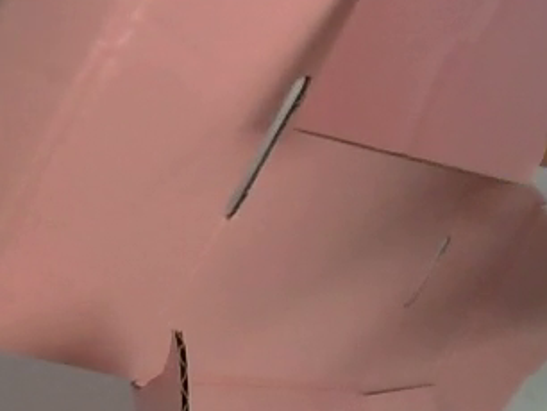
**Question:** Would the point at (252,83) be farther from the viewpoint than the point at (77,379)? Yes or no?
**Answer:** No.

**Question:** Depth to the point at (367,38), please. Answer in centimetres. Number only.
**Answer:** 12.2

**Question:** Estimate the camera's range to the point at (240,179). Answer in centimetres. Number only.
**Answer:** 13.0

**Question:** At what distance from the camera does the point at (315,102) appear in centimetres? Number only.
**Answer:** 12.2

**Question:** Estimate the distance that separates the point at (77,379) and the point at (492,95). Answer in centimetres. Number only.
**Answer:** 14.7

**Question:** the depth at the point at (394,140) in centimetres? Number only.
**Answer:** 11.3

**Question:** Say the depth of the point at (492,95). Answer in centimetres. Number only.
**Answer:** 10.9

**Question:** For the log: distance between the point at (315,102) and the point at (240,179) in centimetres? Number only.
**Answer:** 2.0

